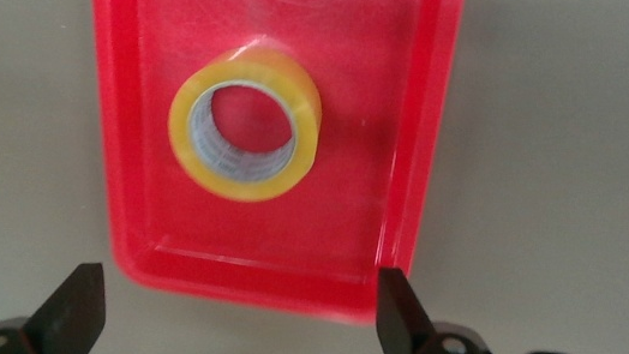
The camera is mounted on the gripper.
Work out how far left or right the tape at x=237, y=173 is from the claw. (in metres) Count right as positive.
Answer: -0.018
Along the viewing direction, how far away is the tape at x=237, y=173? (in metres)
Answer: 0.367
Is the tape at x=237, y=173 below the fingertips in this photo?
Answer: no
